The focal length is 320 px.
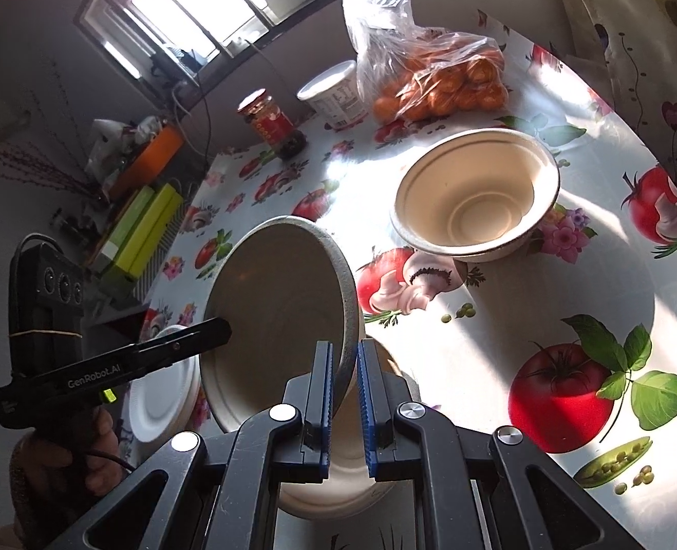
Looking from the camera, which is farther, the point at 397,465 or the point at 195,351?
the point at 195,351

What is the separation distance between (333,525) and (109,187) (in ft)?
3.327

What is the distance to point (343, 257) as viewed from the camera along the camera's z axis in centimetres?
14.0

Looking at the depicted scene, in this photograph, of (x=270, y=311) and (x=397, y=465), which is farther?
(x=270, y=311)

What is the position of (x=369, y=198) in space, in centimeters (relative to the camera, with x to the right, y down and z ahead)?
(3.5, -8.6, 35.0)

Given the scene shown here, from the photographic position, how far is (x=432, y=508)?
4.8 centimetres

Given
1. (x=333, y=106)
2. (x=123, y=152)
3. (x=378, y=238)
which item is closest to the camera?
(x=378, y=238)

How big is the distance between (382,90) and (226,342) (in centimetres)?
38.3

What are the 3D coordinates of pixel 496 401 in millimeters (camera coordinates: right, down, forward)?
(97, 78, 166)

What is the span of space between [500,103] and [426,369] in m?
0.308

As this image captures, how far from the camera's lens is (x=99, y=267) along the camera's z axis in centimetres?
66.5

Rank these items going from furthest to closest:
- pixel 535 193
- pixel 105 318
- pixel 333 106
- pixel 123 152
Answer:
pixel 105 318, pixel 123 152, pixel 333 106, pixel 535 193

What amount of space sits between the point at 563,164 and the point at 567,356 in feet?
0.575

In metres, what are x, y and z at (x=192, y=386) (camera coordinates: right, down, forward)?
(-0.168, 0.130, 0.321)

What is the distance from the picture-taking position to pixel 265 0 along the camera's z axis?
0.516 metres

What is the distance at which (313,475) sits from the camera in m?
0.067

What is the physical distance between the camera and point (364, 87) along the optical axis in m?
0.386

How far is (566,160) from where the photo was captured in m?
0.217

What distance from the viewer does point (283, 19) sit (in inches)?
21.20

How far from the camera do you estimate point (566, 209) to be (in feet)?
0.652

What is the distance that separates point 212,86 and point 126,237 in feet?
1.487

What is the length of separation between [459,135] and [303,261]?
0.576 feet

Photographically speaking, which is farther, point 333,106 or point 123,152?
point 123,152
